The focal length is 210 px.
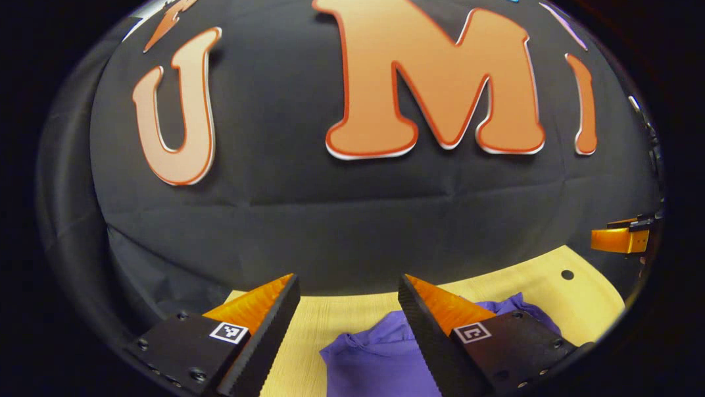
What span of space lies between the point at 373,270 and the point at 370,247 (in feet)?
0.262

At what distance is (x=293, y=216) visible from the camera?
34.7 centimetres

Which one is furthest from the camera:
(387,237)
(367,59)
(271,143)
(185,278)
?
(185,278)

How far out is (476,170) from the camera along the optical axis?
30.3cm

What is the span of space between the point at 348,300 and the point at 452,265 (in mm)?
282

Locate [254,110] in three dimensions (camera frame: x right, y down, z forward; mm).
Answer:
(-142, -144, 259)

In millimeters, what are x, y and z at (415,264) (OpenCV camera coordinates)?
(137, 162, 419)

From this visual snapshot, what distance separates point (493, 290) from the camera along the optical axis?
16.76 inches

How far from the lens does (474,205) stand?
33.7cm

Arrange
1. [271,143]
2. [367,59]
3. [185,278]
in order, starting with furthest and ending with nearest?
[185,278]
[271,143]
[367,59]

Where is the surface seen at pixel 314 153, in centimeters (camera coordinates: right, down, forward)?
(-5.3, -7.3, 28.8)

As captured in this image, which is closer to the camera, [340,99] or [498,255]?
[340,99]

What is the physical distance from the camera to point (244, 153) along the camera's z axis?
11.47 inches

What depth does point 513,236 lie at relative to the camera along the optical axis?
385mm

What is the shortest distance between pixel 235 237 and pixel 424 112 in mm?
423

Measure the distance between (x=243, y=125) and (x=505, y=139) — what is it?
0.405 metres

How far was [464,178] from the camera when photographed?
0.311 m

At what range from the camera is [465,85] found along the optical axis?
8.63 inches

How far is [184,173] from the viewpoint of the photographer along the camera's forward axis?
30.2 cm

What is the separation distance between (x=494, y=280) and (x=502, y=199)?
1.028ft

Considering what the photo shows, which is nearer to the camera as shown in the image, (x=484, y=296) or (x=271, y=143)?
(x=271, y=143)

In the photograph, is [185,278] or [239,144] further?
[185,278]

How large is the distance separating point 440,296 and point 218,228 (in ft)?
1.392
